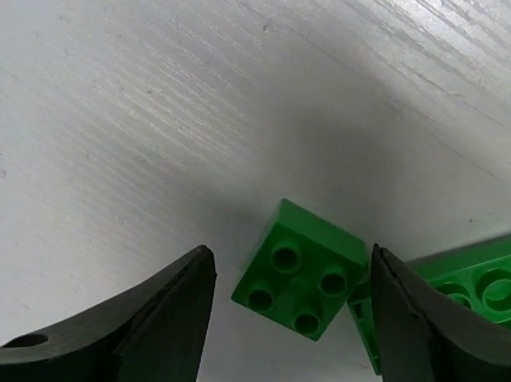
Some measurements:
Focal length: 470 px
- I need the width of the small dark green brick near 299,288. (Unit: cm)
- Around 3.2 cm, I'd say.
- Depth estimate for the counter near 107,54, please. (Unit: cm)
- The depth is 13.9 cm.
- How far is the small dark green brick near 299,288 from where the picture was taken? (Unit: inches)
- That's 5.7 in.
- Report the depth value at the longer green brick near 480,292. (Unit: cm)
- 15.1 cm or so.
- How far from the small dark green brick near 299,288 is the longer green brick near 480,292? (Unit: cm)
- It comes to 5.8 cm.
